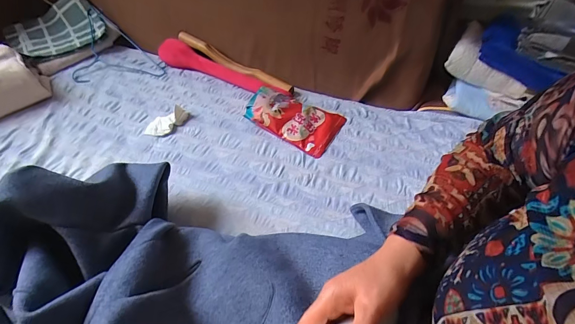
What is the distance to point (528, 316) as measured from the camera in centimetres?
19.1

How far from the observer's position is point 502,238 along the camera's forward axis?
24.1 cm

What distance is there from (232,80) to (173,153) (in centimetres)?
28.8

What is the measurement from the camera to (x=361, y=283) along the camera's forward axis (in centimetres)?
30.1

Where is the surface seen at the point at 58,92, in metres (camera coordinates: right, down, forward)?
(-0.655, -0.197, 0.920)

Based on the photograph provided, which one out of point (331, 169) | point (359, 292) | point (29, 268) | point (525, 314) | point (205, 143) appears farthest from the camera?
point (205, 143)

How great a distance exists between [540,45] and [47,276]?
0.894 metres

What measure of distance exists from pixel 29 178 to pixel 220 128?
40.5cm

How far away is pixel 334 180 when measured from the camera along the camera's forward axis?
633 millimetres

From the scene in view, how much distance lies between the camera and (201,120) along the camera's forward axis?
2.608 ft

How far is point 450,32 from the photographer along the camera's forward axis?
71.0cm

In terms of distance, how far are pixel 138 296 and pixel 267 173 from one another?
1.135 ft

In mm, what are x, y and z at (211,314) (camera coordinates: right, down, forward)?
(-95, 190, 400)

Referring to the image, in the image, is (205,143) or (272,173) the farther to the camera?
(205,143)

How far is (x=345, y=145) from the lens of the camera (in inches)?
27.48

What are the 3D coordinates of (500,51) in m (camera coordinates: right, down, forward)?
(0.425, -0.219, 0.641)

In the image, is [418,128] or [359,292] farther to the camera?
[418,128]

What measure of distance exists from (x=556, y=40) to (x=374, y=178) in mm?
416

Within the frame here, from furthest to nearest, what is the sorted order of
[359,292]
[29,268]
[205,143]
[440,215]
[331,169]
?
[205,143]
[331,169]
[29,268]
[440,215]
[359,292]

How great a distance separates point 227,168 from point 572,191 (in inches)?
22.55

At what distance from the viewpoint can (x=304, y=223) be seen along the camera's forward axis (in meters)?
0.573

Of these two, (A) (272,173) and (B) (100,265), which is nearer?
(B) (100,265)

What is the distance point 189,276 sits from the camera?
446 millimetres
